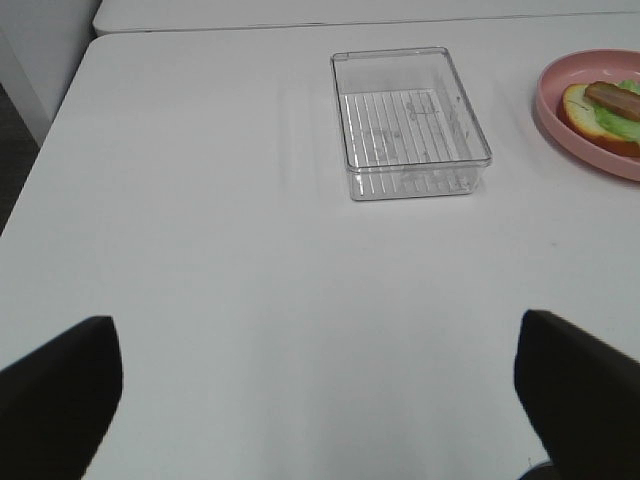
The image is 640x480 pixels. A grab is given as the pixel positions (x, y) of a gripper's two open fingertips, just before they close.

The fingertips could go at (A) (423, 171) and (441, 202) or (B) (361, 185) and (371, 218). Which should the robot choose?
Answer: A

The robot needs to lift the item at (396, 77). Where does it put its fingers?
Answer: [[433, 112], [476, 107]]

